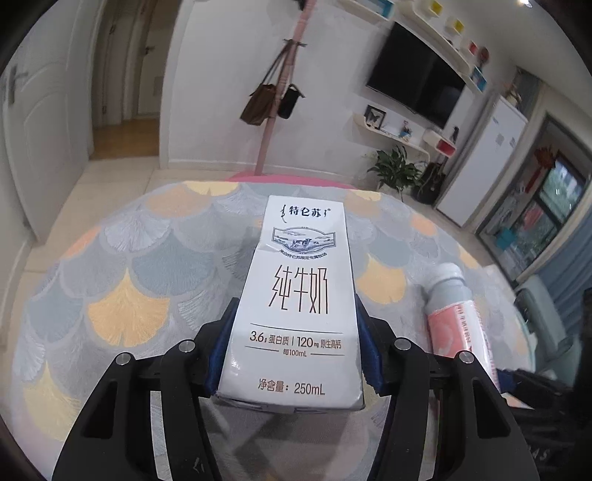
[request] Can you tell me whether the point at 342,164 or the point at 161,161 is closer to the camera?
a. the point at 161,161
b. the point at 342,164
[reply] a
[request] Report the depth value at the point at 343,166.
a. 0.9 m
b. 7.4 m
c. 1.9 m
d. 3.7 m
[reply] c
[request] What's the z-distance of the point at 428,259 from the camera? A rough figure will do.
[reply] 0.2 m
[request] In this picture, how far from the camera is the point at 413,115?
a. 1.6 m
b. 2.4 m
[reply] a
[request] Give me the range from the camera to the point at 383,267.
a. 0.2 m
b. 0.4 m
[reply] a
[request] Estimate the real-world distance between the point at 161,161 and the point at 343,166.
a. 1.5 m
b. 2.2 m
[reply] a
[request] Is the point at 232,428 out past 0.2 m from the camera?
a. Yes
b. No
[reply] b
